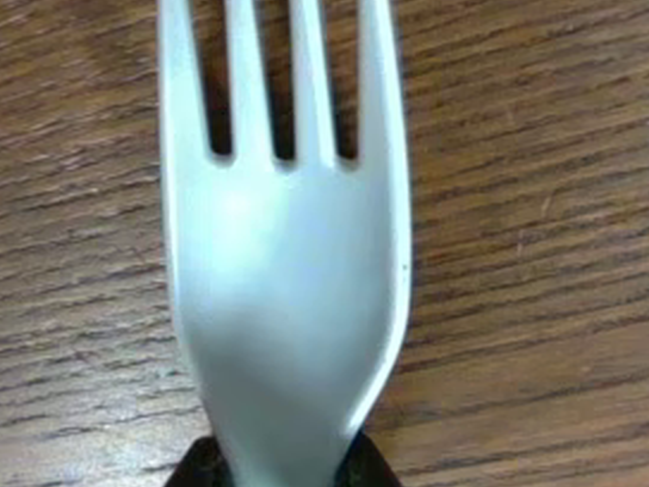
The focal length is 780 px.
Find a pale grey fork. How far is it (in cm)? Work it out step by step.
Position in the image: (285, 227)
Endpoints: (171, 279), (409, 271)
Span in the image = √((409 − 171)² + (279 − 271)²) = 238 px
Physical span ≈ 2.6 cm
Distance from the camera = focal length × physical span ÷ span in the image = 780 × 2.6 ÷ 238 = 8.5 cm
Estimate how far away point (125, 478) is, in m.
0.11
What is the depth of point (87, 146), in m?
0.09
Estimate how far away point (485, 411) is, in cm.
9.3
